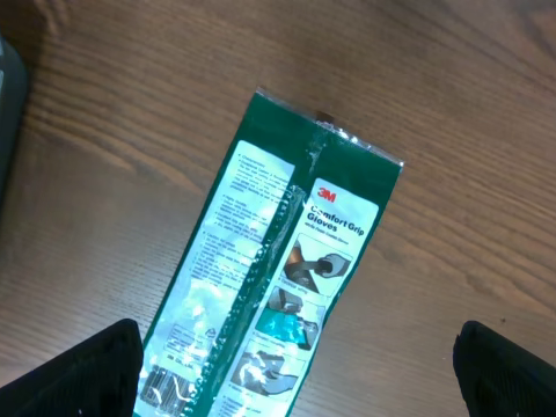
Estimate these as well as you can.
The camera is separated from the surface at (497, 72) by 31.9 centimeters.
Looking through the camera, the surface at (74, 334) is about 32.1 centimeters away.
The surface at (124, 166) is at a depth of 31.5 centimeters.
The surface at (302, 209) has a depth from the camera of 30.5 centimeters.
